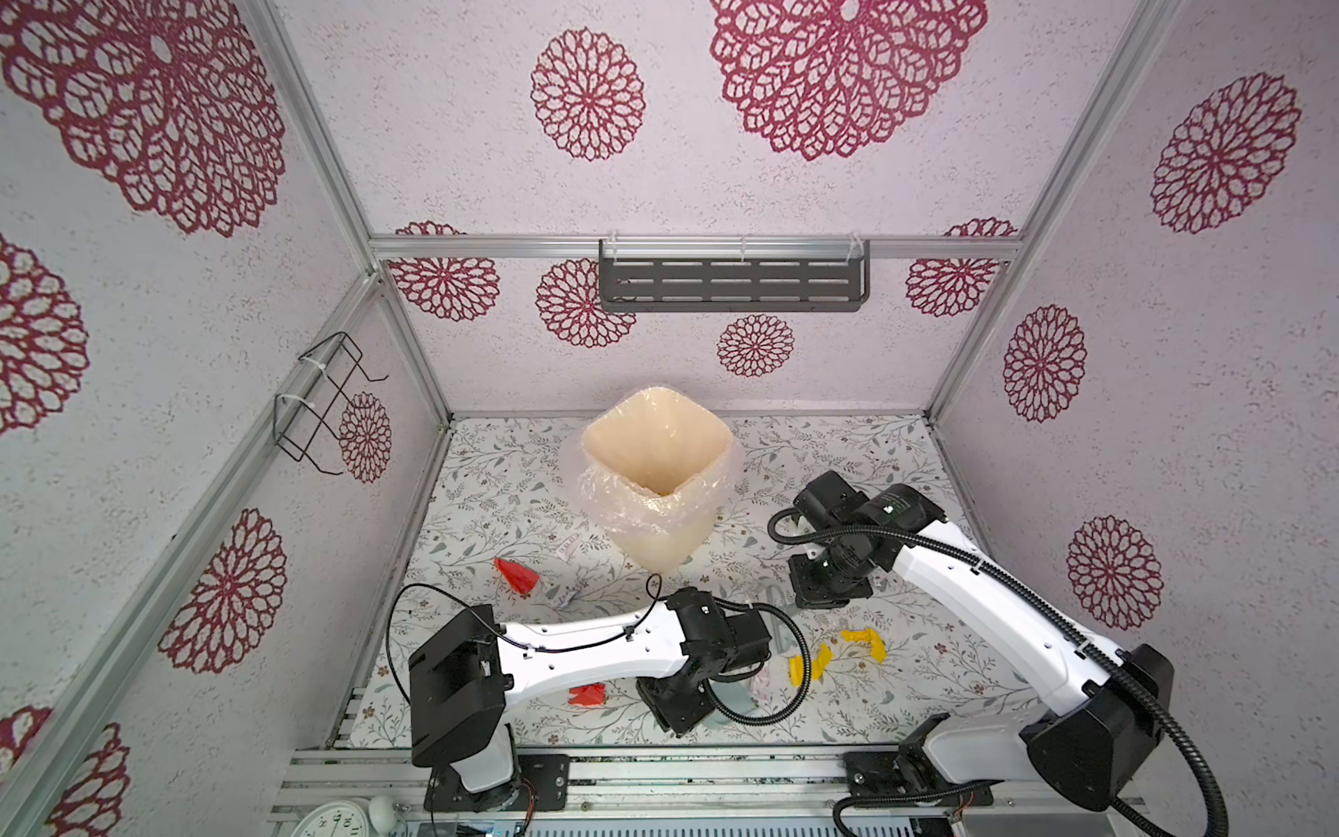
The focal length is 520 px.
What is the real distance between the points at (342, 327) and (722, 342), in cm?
71.7
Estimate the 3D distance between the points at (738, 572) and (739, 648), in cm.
39.4
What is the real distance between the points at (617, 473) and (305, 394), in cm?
46.9
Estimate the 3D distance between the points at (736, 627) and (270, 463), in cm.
65.0
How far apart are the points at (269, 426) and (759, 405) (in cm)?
95.4
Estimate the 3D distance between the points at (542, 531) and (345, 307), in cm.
52.4
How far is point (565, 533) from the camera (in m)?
1.034
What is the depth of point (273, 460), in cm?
69.9
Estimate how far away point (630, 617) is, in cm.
51.3
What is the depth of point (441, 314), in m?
1.063
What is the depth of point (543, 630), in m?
0.468
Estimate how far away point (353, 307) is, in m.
0.885
